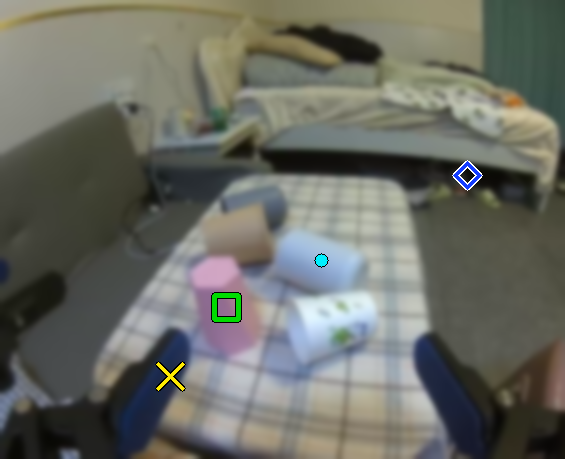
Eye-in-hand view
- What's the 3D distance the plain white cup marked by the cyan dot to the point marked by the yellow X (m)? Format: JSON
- {"result_m": 0.27}
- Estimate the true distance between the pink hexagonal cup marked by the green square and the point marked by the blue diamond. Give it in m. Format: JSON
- {"result_m": 1.94}
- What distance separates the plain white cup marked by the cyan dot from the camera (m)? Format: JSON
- {"result_m": 0.35}
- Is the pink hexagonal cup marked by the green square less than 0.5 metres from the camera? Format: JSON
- {"result": true}
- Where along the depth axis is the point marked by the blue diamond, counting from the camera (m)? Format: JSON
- {"result_m": 1.69}
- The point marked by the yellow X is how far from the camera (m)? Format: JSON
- {"result_m": 0.09}
